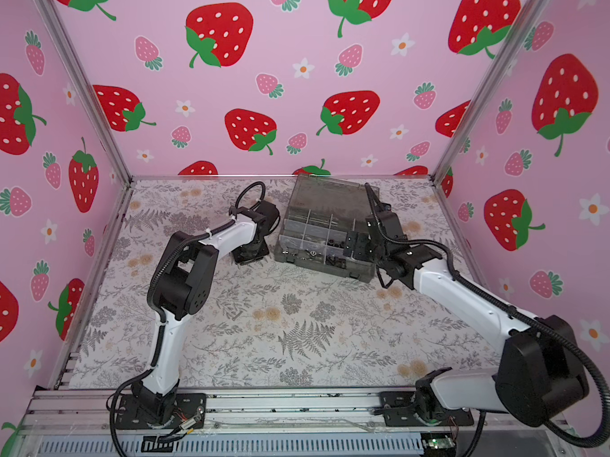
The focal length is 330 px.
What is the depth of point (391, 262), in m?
0.642
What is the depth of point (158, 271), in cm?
58.2
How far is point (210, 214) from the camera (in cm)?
113.4
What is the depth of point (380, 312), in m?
0.906
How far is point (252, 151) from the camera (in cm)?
118.5
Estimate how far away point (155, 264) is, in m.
1.006
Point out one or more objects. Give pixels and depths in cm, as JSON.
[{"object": "aluminium base rail frame", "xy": [286, 423], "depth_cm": 74.4}]
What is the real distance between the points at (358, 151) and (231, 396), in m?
0.880
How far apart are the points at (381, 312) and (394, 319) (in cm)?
3.7
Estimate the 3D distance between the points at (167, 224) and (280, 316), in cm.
48.9
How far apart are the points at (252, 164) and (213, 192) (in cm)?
17.9
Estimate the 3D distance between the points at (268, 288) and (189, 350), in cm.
27.0
